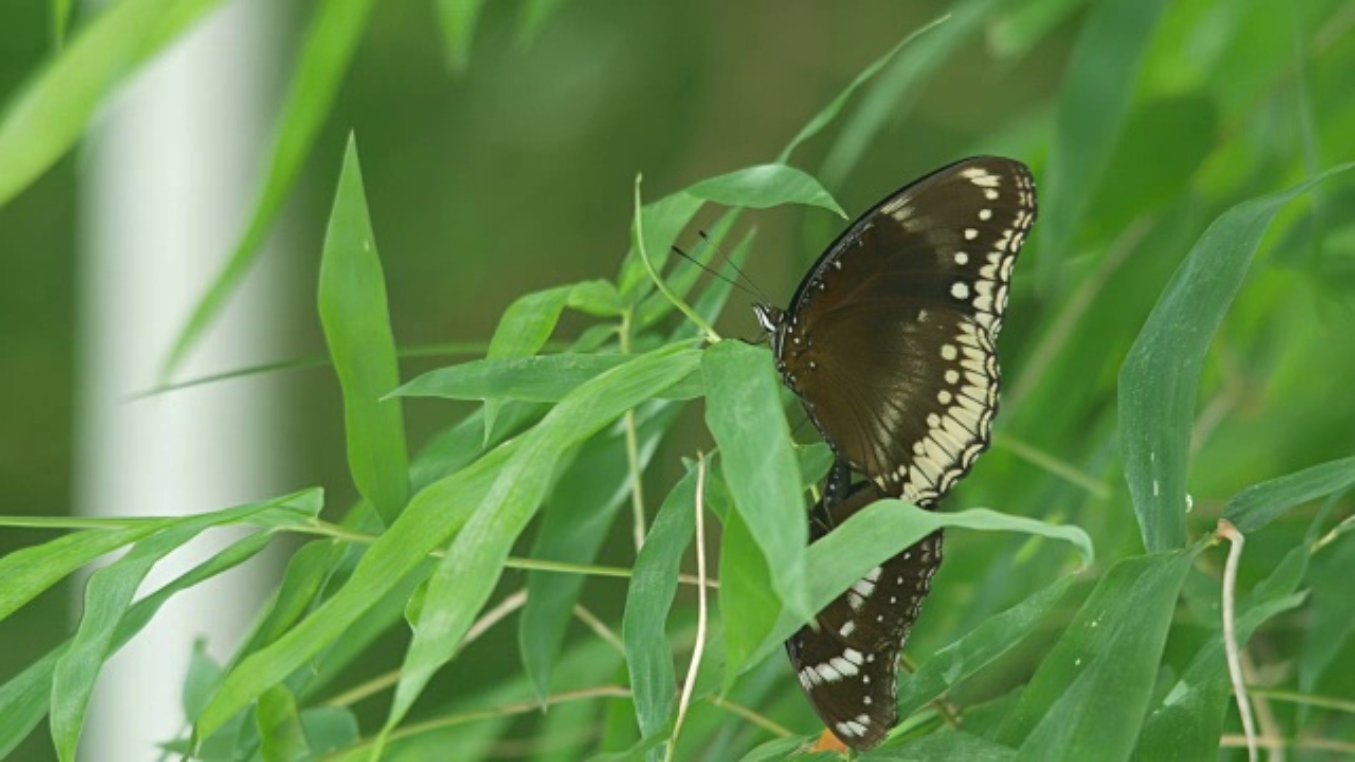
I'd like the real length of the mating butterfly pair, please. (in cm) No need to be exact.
8 centimetres
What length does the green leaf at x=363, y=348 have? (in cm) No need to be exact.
6 centimetres
